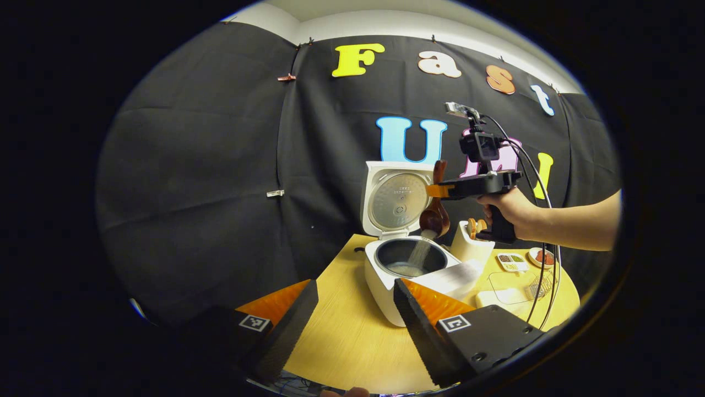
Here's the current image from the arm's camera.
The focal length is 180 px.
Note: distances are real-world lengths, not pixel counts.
Q1. Distance between pixel 290,103 and pixel 243,162 please
Roughly is fine. Write numbers in words.
A1. four hundred forty-five millimetres

Q2. Please determine how far apart pixel 453,202 and pixel 246,208 are. Roughly is fine. Write numbers in words.
A2. nine hundred forty-three millimetres

Q3. How much farther into the scene does pixel 367,92 lie than pixel 464,227? Roughly is fine. Write numbers in words.
A3. one hundred nineteen millimetres

Q4. What's the distance from my viewpoint to pixel 243,162? Roughly is fine. Write numbers in words.
A4. six hundred nineteen millimetres

